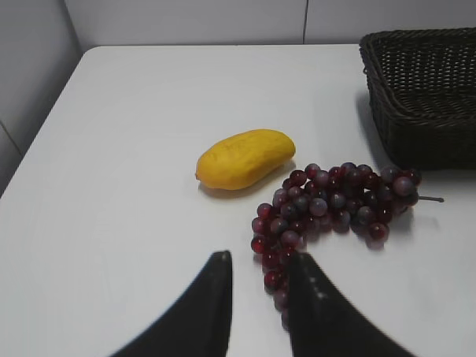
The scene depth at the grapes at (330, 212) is 15.7 in.
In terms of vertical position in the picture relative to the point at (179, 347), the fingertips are further up.
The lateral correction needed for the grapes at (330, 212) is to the right.
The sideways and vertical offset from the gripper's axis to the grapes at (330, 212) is 3.0 in to the right and 4.0 in down.
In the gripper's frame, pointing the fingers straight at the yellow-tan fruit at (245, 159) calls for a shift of 0.5 in to the left and 2.3 in down.
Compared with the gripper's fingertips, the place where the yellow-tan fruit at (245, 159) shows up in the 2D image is higher.
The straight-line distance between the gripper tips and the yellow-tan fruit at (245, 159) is 12.0 in.
